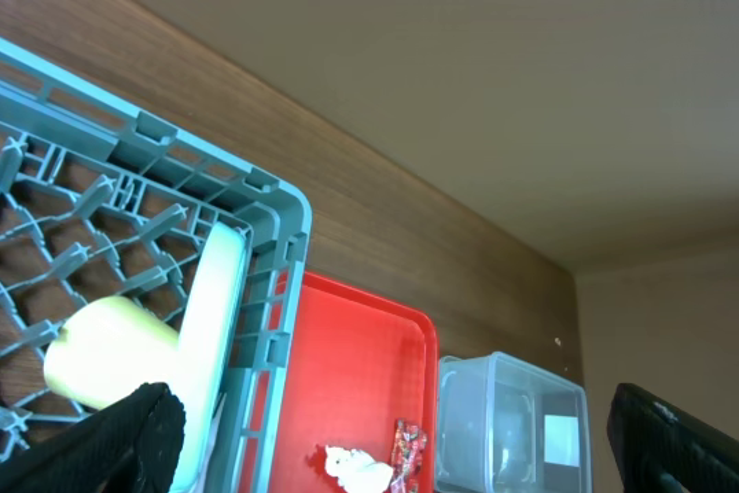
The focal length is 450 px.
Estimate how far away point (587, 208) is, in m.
0.78
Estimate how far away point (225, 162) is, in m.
0.37
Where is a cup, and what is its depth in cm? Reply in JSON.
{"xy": [109, 356], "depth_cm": 29.4}
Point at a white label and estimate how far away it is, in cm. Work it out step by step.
Pixel: (556, 440)
Endpoints: (561, 415), (561, 464)
Span in the image = 464 − 415 = 49 px
Real span ≈ 8.0 cm
Distance = focal length × real span ÷ span in the image = 450 × 8.0 ÷ 49 = 73.5 cm
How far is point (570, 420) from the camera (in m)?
0.77
